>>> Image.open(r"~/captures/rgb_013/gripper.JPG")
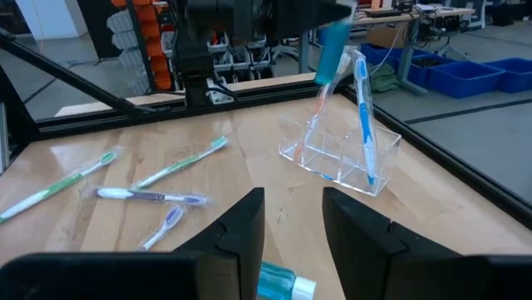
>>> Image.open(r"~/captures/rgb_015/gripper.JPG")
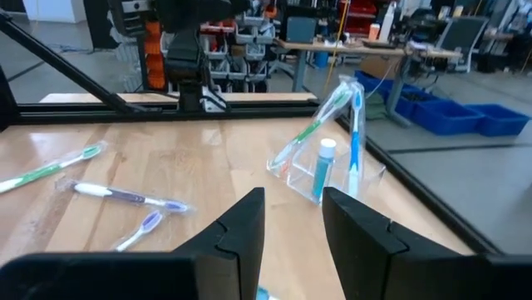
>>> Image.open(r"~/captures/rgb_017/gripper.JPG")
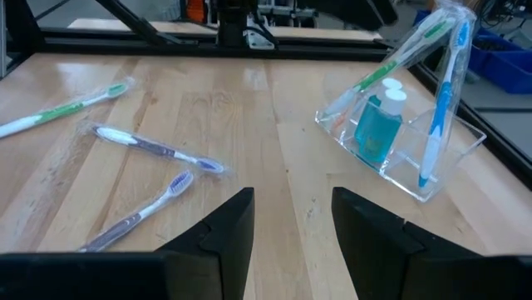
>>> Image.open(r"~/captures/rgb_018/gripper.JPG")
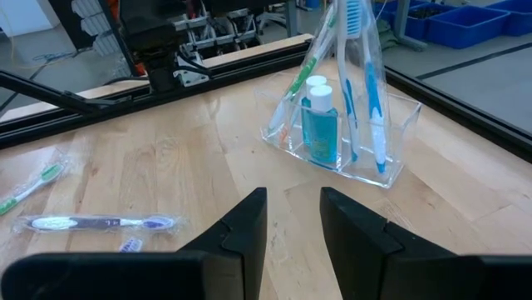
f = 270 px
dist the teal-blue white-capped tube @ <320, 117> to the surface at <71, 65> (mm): 4150
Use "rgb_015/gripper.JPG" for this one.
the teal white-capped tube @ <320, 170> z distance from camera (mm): 402
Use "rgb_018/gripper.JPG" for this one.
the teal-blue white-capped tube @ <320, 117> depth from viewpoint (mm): 282
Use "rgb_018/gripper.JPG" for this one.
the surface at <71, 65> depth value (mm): 3384
